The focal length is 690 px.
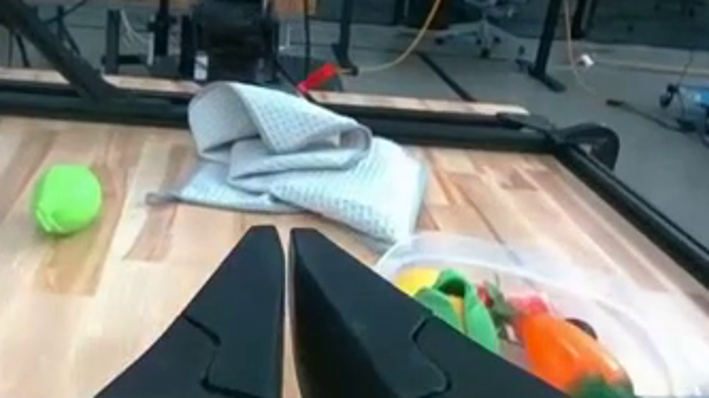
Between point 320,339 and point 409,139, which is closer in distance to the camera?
point 320,339

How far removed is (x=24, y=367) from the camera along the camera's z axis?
361mm

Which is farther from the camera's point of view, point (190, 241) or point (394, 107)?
point (394, 107)

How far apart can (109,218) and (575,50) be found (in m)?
4.52

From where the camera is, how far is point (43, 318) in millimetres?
401

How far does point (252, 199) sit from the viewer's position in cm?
59.1

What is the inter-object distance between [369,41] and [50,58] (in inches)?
150.47

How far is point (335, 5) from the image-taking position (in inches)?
168.57

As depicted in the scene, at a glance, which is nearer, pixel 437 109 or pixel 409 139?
pixel 409 139

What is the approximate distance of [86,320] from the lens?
409 mm

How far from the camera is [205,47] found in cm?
71.3

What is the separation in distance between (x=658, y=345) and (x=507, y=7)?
4.33m

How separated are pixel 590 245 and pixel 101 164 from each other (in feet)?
1.40

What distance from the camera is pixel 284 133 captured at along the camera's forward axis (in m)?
0.63

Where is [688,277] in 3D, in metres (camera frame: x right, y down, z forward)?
(0.251, 0.058, 0.589)

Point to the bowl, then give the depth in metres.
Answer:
(537,324), 0.428 metres

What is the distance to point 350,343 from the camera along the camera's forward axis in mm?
79

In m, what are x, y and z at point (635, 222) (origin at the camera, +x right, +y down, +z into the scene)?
(0.244, 0.019, 0.668)
